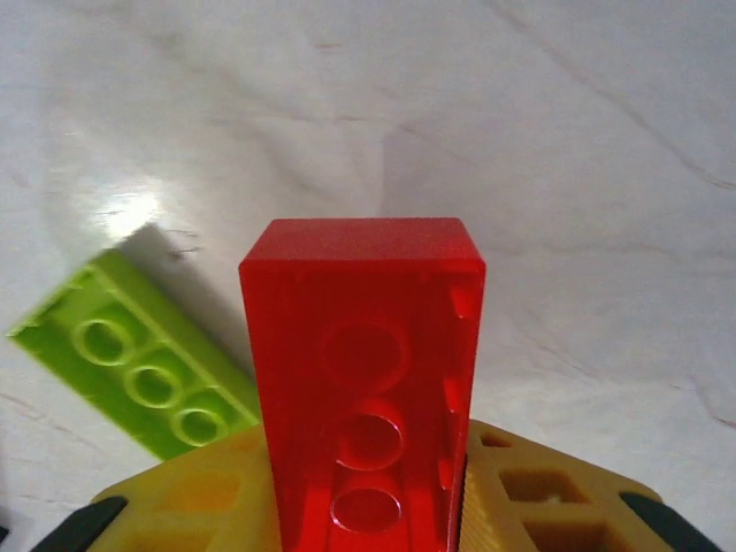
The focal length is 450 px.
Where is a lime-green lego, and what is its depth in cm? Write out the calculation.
Location: (138, 370)
Edges: (103, 413), (188, 317)
Apparent span = sqrt((188 - 103)^2 + (413 - 317)^2) = 128 px
Physical span ≈ 3.3 cm
Distance from the camera = focal length * physical span / apparent span = 450 * 3.3 / 128 = 11.6 cm
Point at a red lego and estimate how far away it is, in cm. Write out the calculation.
Location: (362, 345)
Edges: (259, 385), (473, 385)
Apparent span = 473 - 259 = 214 px
Physical span ≈ 3.1 cm
Distance from the camera = focal length * physical span / apparent span = 450 * 3.1 / 214 = 6.5 cm
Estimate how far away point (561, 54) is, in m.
0.091
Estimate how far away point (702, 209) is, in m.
0.104
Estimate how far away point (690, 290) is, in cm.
11.2
